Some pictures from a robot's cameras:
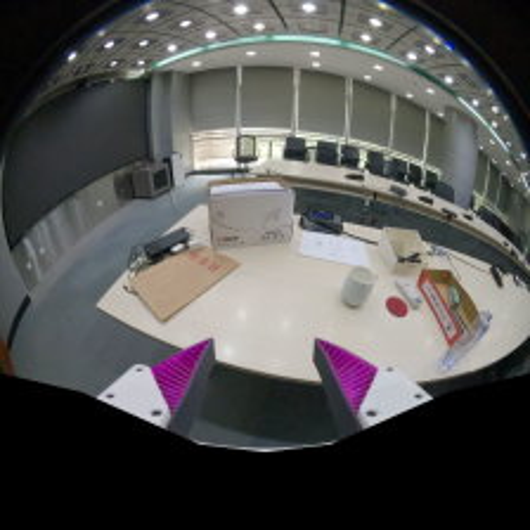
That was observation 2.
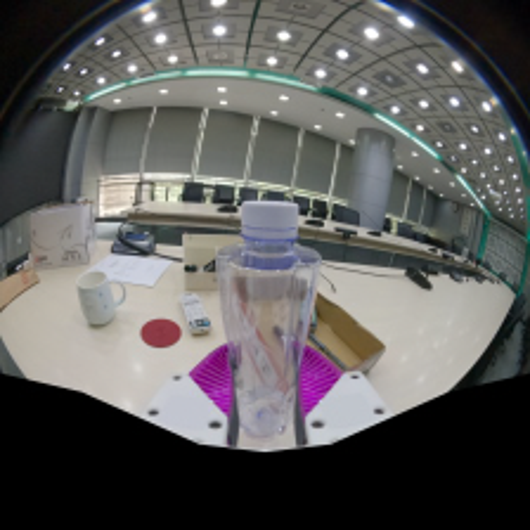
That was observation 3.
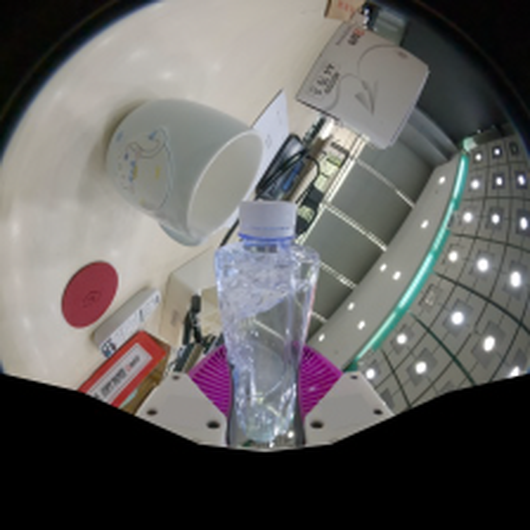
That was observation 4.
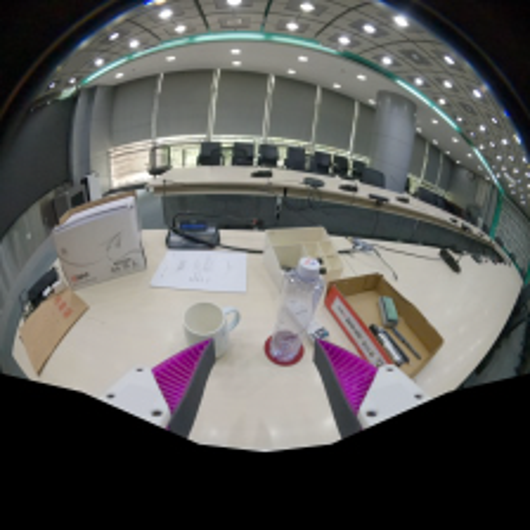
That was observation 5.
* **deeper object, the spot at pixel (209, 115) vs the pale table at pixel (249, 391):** The spot at pixel (209, 115)
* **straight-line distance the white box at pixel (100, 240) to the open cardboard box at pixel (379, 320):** 85.4 centimeters
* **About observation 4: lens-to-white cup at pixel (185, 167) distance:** 8.7 centimeters
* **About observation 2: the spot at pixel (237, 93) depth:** 372.0 centimeters
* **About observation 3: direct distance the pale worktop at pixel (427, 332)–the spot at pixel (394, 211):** 775.6 centimeters
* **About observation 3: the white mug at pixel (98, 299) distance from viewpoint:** 30.5 centimeters
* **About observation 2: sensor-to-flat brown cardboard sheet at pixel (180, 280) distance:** 64.5 centimeters
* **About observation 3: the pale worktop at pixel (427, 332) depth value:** 49.6 centimeters
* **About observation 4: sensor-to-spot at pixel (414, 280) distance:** 282.8 centimeters
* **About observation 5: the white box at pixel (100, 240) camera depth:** 45.2 centimeters
